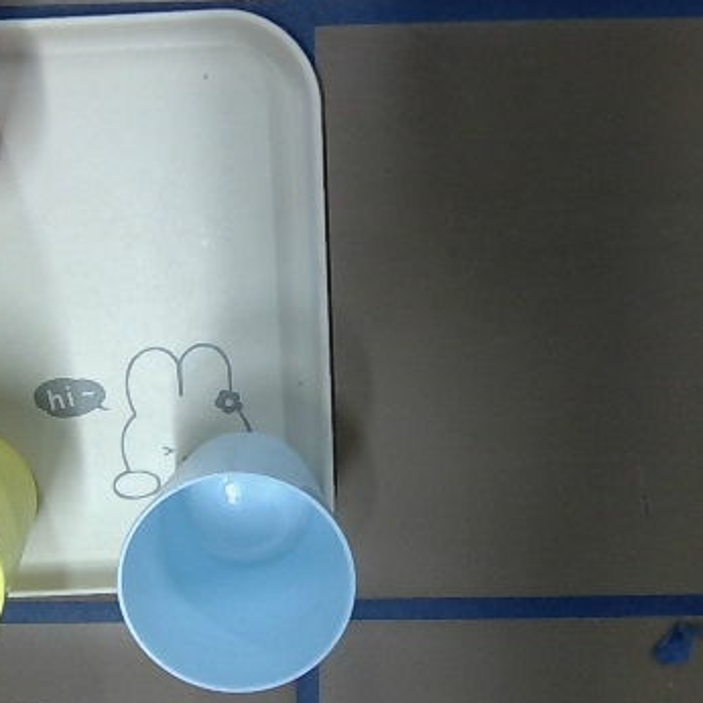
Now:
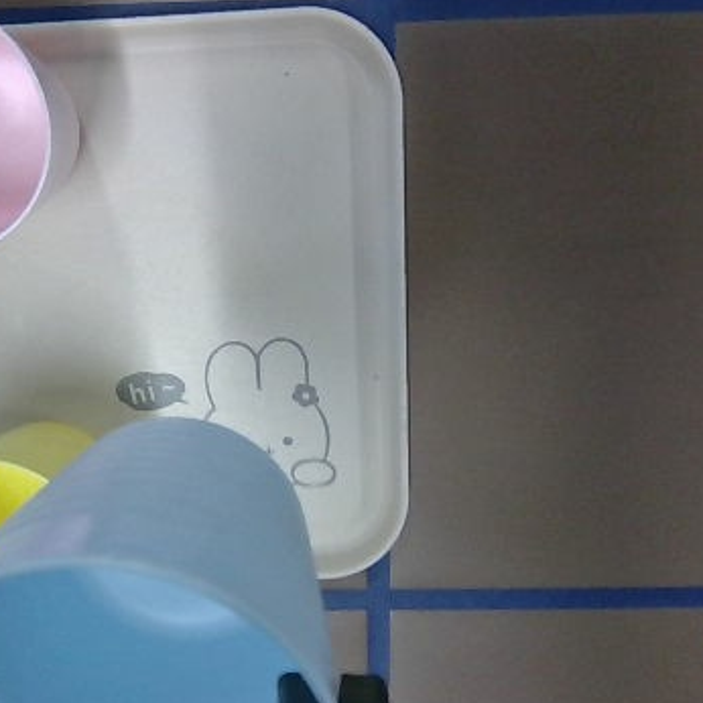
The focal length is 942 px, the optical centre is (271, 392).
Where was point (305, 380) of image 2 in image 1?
[228, 387]
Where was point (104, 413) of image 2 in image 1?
[21, 420]
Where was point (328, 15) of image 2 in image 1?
[246, 18]
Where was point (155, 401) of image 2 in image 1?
[74, 407]
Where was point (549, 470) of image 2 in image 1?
[476, 478]
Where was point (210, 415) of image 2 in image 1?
[130, 422]
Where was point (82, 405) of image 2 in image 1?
[0, 412]
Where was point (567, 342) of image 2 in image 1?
[492, 348]
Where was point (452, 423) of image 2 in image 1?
[377, 431]
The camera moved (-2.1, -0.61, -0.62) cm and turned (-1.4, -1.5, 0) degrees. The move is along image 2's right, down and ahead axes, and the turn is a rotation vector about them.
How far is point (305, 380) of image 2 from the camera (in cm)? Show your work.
In image 1: (228, 387)
Lens distortion: small
Corrected for the turn = (228, 387) rotated by (1.4, 1.5, 0) degrees = (253, 364)
Parallax in x = 253 − 305 = -52 px
Pixels from centre = 253 − 271 = -18 px
Depth = (focal length × move right − pixels from centre × move ahead) / parallax = (942 × (-2.1) − (-18) × (-0.62)) / (-52) = (-1978.2 − 11.16) / (-52) = -1989.36 / (-52) = 38.3 cm
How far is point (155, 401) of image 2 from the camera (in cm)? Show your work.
In image 1: (74, 407)
Lens distortion: small
Corrected for the turn = (74, 407) rotated by (1.4, 1.5, 0) degrees = (100, 384)
Parallax in x = 100 − 155 = -55 px
Pixels from centre = 100 − 271 = -171 px
Depth = (focal length × move right − pixels from centre × move ahead) / parallax = (942 × (-2.1) − (-171) × (-0.62)) / (-55) = (-1978.2 − 106.02) / (-55) = -2084.22 / (-55) = 37.9 cm
